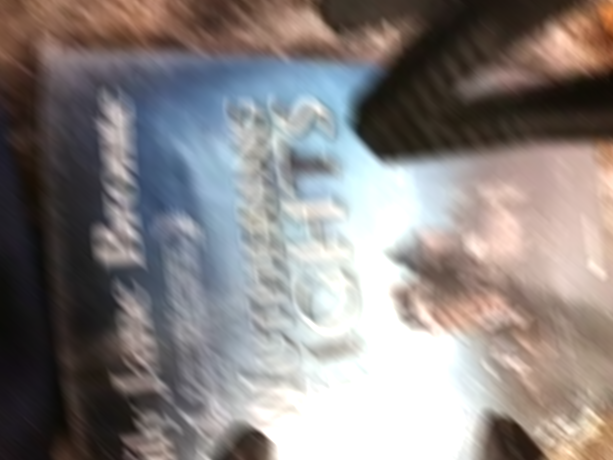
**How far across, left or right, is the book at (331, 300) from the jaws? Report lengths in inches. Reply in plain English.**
The off-center distance of the book at (331, 300) from the gripper centerline is 0.5 in to the left.

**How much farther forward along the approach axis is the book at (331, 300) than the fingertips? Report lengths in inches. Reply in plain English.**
Depth-wise, along the approach, the book at (331, 300) lies in front of the fingers by 2.3 in.

